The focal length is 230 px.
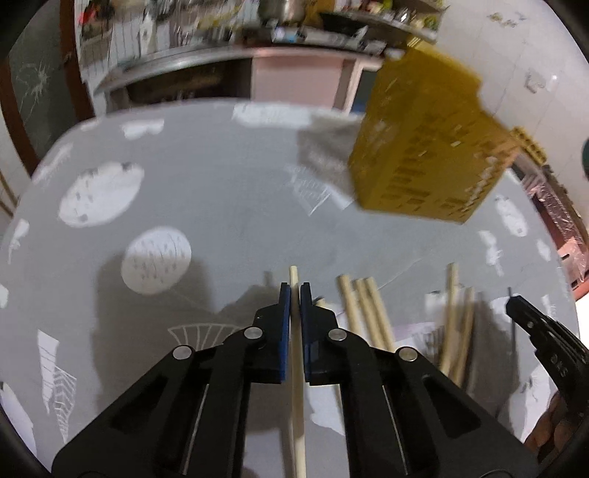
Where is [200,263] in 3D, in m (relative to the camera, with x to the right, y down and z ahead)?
(-0.068, 0.021, 0.155)

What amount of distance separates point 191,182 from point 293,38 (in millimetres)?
964

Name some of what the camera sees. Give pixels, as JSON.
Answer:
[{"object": "wooden chopstick", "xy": [297, 386]}]

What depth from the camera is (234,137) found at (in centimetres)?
24.4

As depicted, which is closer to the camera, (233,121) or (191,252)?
(191,252)

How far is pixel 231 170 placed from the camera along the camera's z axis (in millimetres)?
212

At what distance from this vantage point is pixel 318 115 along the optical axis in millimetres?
293

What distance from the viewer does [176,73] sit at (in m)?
0.617

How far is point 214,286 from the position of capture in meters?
0.147

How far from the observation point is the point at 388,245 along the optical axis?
18.9cm

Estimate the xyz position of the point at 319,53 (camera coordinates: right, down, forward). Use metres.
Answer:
(0.114, -0.816, 0.787)

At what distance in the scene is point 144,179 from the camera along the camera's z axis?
192 millimetres

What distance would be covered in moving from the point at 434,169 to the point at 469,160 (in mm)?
39

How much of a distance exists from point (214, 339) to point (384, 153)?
0.183 m

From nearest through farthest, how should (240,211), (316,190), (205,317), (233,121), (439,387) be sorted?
(439,387) < (205,317) < (240,211) < (316,190) < (233,121)

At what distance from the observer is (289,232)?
181mm

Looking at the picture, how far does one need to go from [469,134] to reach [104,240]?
0.322 meters

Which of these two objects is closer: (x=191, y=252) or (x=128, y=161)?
(x=191, y=252)
